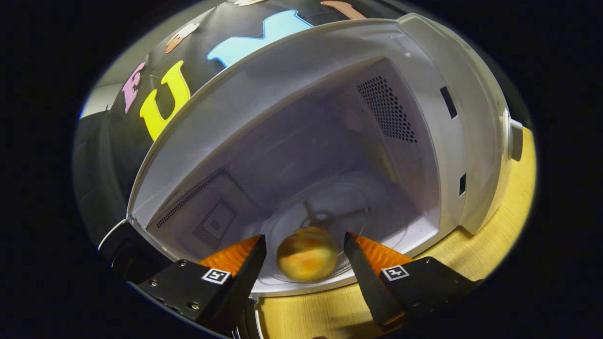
Tell which is farther away: the spot at pixel (382, 248) or the spot at pixel (440, 175).
Answer:
The spot at pixel (382, 248)
Could you tell me how far apart the spot at pixel (418, 103) and the spot at pixel (379, 278) really are?
Answer:
114mm
what is distance of the spot at pixel (388, 219) to the camera
Answer:
147mm
am i right that the spot at pixel (418, 103) is further from camera than the spot at pixel (338, 269)
Answer:
No
What distance is the spot at pixel (379, 278) from the camera at?
Answer:
61mm
The spot at pixel (367, 274) is how far from the camera?
Answer:
73mm
